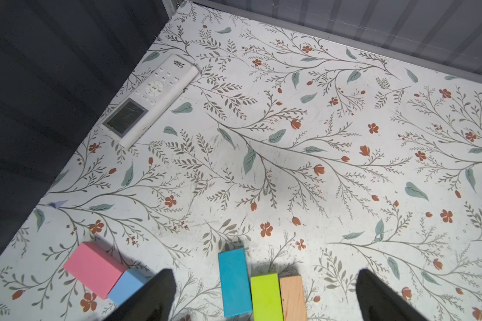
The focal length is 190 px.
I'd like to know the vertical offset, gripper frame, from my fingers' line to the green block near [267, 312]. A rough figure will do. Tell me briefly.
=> Should be 13 centimetres down.
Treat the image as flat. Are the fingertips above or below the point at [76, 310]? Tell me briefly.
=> In the image, the fingertips are above the point at [76, 310].
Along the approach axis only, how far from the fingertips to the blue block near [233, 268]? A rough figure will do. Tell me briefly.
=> 8 centimetres or so.
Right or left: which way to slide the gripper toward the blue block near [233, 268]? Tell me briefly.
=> Hmm, left.
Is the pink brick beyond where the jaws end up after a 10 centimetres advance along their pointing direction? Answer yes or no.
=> no
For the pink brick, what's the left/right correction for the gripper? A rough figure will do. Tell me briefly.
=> Approximately 19 centimetres left.
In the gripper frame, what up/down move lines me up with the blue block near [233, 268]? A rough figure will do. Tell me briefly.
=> Shift 10 centimetres down.
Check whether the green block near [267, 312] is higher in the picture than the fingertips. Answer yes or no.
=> No.
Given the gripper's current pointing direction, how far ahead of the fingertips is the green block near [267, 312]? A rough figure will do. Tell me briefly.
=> About 5 centimetres, forward only.
